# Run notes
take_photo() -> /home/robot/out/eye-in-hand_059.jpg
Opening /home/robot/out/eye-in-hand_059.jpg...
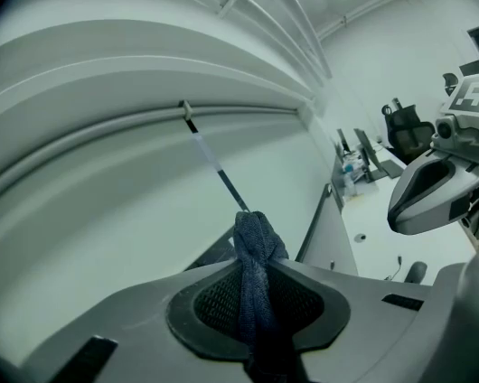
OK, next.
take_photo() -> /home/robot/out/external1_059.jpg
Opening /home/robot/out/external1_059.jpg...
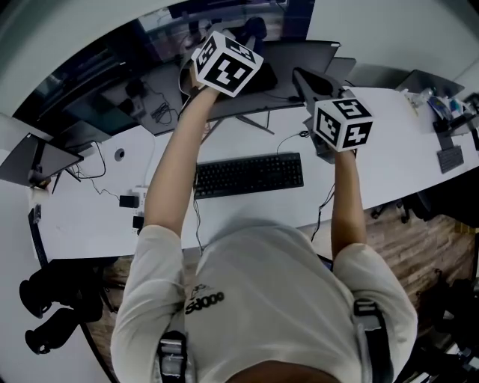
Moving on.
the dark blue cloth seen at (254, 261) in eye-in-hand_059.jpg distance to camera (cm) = 9.6
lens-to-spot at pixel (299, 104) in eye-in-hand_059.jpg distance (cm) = 161.5
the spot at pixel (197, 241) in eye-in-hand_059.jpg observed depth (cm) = 47.7
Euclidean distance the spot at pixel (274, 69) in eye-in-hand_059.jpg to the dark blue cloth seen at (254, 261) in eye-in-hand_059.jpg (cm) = 143.4
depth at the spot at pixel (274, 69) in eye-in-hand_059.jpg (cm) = 93.6
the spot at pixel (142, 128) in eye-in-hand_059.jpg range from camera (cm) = 48.4
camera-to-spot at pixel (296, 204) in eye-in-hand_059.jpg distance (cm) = 92.9
